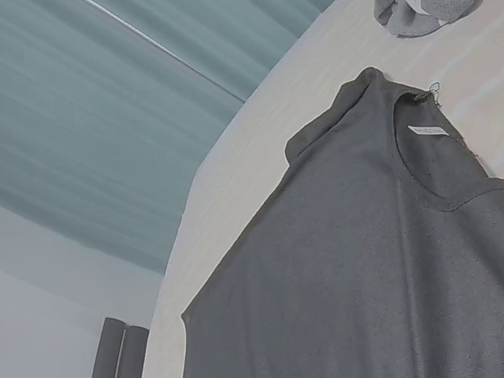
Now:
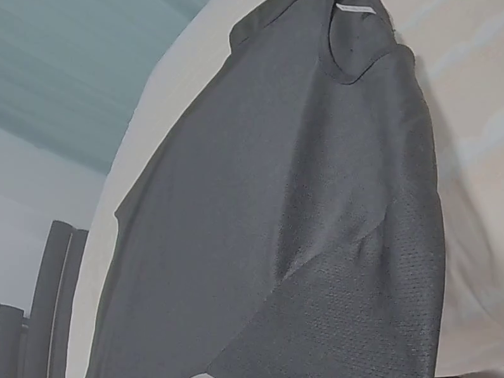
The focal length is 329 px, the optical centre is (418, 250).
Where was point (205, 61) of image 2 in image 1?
[256, 176]
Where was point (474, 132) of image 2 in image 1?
out of view
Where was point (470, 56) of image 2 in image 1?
out of view
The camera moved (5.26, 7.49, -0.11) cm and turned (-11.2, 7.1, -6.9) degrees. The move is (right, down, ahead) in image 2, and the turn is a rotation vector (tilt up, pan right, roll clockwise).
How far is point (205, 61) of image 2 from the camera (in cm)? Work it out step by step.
Match in image 1: (256, 176)
Lens distortion: too large to triangulate
Estimated depth ≈ 53.4 cm
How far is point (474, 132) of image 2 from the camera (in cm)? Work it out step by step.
Match in image 1: out of view, so can't triangulate
Estimated depth ≈ 17.1 cm
